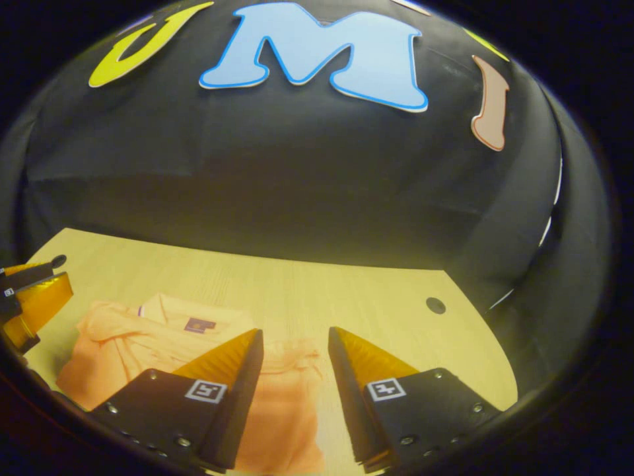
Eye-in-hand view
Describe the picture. A fisheye view shows a gripper with orange-lined jaws over an orange shirt on a pale wooden table, with colourful letters on a black backdrop behind and part of another gripper at the left.
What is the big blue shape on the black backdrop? It is a cut-out letter M.
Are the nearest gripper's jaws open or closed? The jaws are open, with a gap between them.
Now determine: the spot at (176,264) or the spot at (234,377), which is farther from the camera? spot at (176,264)
Find the distance between the pale wooden table near (294,291) and the camera. (in metres) 0.358
